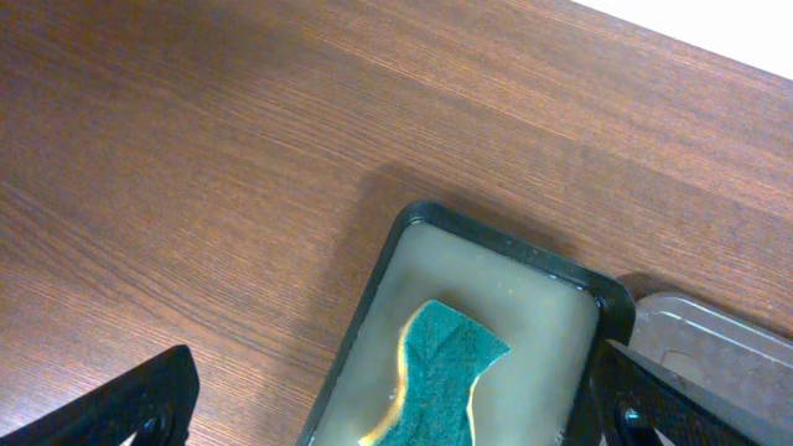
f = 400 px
The arm's lateral step to align the jaws with the green sponge at (450, 348) is 4cm to the right.
